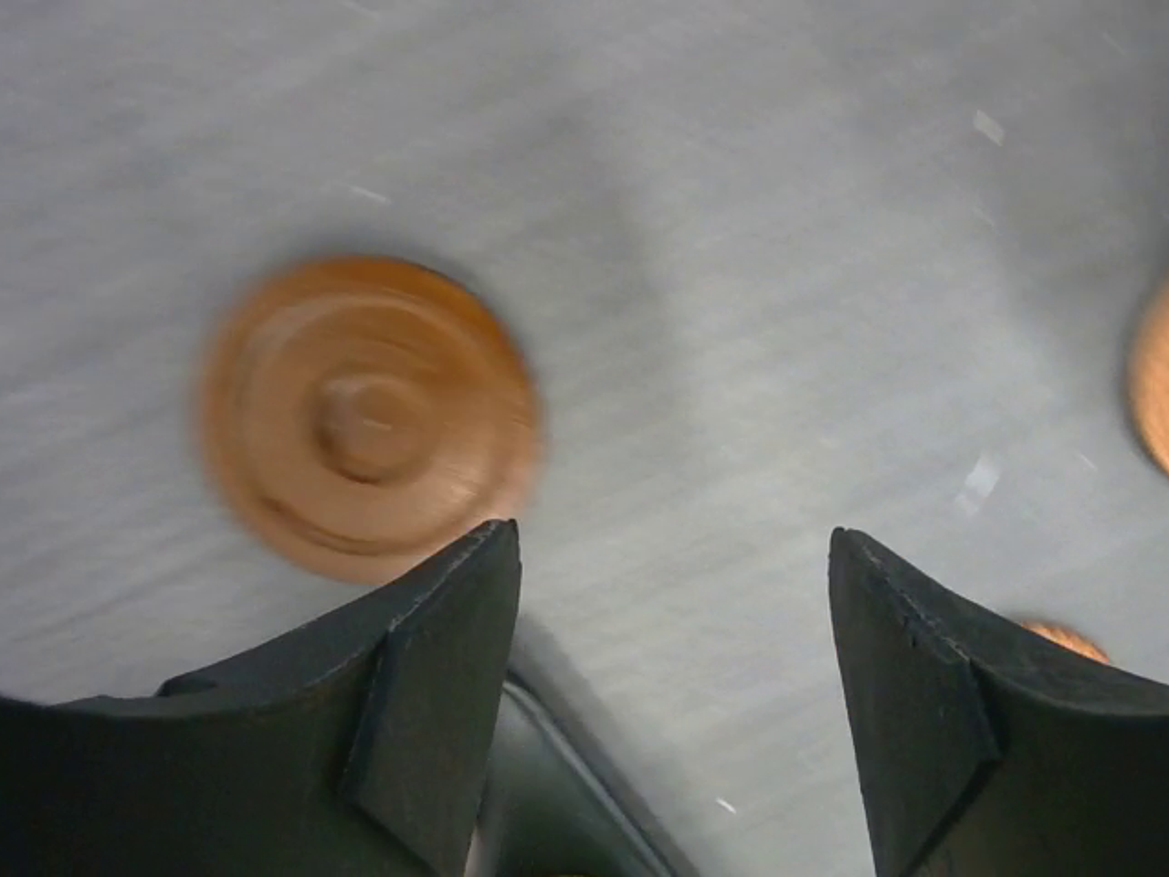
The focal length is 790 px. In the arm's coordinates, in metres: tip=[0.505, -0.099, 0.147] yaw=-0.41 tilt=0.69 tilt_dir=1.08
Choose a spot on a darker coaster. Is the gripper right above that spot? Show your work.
Darker coaster: pixel (369, 406)
Going straight down, the gripper lands at: (650, 426)
Error right in the picture ≈ -0.093 m
Error up in the picture ≈ 0.009 m
Picture right, in the arm's axes = (cos(yaw), sin(yaw)) = (cos(-0.41), sin(-0.41)) = (0.917, -0.399)
Picture up, in the arm's axes = (-sin(yaw), cos(yaw)) = (0.399, 0.917)
Move = error right × picture right + error up × picture up = -0.093 × (0.917, -0.399) + 0.009 × (0.399, 0.917) = (-0.082, 0.045) m
Goal = tip + move = (0.505, -0.099) + (-0.082, 0.045) = (0.423, -0.054) m
Distance to move = √((-0.082)² + 0.045²) = 0.094 m
Lined up (within 0.02 m)? 0.094 ≥ 0.02, so no
